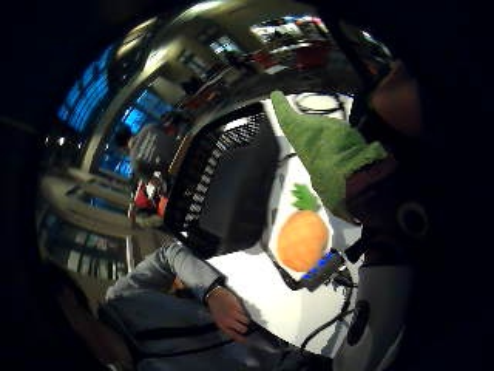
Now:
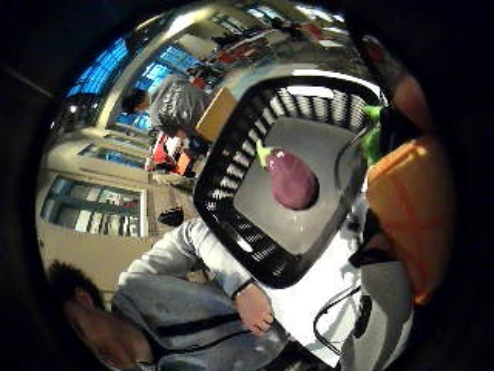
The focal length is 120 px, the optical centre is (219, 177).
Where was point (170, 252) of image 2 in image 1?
[149, 270]
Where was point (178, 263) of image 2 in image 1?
[156, 279]
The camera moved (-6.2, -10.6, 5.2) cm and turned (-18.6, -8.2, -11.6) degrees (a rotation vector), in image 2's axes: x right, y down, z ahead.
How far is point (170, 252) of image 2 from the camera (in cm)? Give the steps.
In image 1: (149, 270)
Lens distortion: too large to triangulate
Depth by eye ≈ 34.5 cm
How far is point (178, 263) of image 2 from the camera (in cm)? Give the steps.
In image 1: (156, 279)
Lens distortion: too large to triangulate
Depth by eye ≈ 32.8 cm
